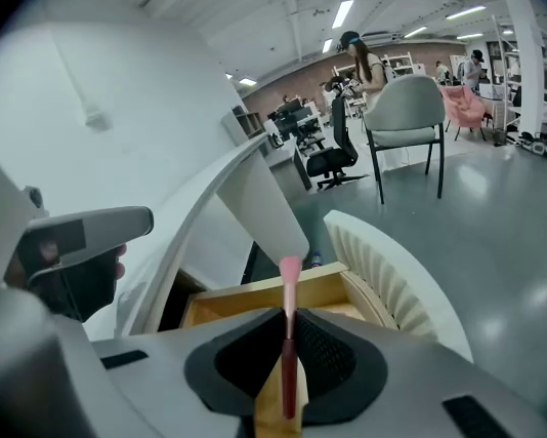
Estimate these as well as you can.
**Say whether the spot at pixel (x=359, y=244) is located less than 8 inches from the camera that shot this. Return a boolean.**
true

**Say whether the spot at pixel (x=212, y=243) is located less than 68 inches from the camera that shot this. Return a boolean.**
true

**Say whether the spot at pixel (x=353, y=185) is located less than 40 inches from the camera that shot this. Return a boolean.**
false

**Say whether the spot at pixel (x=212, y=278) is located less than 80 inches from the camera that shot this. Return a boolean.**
true

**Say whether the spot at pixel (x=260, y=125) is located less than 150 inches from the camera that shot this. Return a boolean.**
true

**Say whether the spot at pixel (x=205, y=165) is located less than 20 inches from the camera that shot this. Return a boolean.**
false

